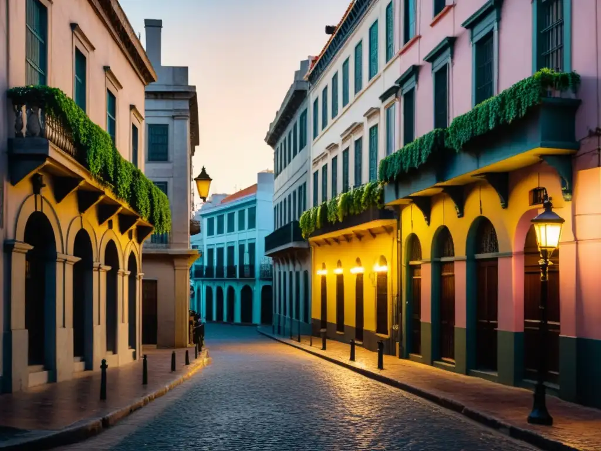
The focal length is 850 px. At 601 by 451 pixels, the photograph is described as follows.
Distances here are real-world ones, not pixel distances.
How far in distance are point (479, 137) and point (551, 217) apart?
4.68 m

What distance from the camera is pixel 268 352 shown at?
1175 inches

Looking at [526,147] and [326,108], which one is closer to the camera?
[526,147]

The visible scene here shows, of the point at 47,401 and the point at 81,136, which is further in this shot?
the point at 81,136

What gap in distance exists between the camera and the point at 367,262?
27969 millimetres

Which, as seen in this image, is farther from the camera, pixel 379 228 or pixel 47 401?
pixel 379 228

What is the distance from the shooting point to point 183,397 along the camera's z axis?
49.8 ft

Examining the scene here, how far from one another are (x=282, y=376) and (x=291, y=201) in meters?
26.8

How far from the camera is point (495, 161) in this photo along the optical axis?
599 inches

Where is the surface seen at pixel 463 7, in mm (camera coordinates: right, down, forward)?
(3584, -4781, 18562)

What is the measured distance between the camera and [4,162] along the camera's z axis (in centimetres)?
1366

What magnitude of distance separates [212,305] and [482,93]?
2259 inches

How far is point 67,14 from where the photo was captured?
1706 cm

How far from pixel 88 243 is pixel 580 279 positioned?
36.7 ft

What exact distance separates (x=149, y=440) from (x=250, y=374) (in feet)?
31.2

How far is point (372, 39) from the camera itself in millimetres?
27578

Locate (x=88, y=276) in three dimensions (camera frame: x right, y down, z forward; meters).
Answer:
(-4.94, 1.18, 19.75)

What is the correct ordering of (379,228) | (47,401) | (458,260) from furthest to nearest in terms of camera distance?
(379,228) → (458,260) → (47,401)

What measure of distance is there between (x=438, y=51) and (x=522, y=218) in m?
5.78

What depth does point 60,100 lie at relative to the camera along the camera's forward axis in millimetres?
14219

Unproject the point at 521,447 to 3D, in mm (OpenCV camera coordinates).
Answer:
(2649, 2656, 10148)

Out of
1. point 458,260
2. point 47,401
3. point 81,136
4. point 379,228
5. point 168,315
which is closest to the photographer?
point 47,401

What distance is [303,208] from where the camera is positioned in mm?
40469
